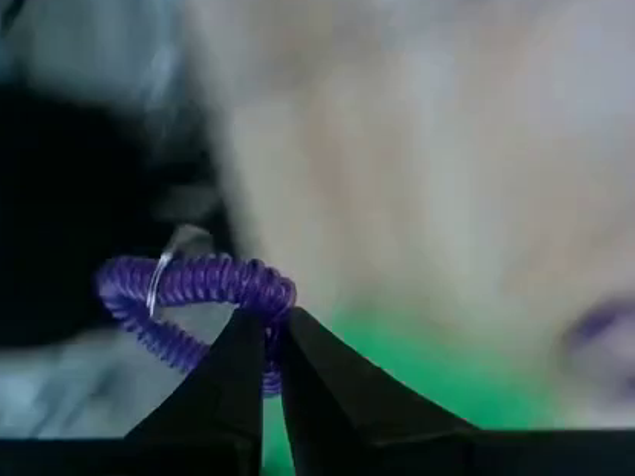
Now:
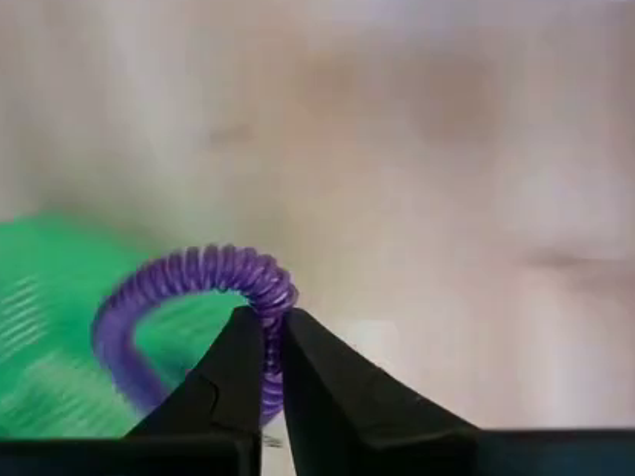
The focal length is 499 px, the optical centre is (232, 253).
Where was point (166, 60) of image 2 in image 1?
[474, 218]
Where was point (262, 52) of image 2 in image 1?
[553, 217]
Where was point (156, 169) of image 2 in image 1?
[454, 289]
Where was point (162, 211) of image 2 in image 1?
[454, 320]
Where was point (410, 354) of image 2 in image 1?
out of view
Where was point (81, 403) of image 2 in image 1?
hidden
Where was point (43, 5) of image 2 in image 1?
[385, 181]
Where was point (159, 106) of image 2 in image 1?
[464, 247]
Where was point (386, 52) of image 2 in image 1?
out of view
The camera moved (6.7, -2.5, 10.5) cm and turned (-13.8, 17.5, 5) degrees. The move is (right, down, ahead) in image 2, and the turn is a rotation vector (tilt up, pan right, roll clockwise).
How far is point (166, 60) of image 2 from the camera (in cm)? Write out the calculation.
In image 1: (474, 218)
Lens distortion: small
With the camera's turn undone = (474, 218) rotated by (13.8, -17.5, -5) degrees = (303, 87)
Parallax in x = 303 − 166 = 137 px
Pixels from centre = 303 − 232 = 71 px
Depth = (focal length × move right − pixels from centre × move ahead) / parallax = (499 × 6.7 − 71 × 10.5) / 137 = (3343.3 − 745.5) / 137 = 2597.8 / 137 = 19.0 cm
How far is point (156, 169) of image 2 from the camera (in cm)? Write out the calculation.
In image 1: (454, 289)
Lens distortion: small
With the camera's turn undone = (454, 289) rotated by (13.8, -17.5, -5) degrees = (287, 157)
Parallax in x = 287 − 156 = 131 px
Pixels from centre = 287 − 232 = 55 px
Depth = (focal length × move right − pixels from centre × move ahead) / parallax = (499 × 6.7 − 55 × 10.5) / 131 = (3343.3 − 577.5) / 131 = 2765.8 / 131 = 21.1 cm
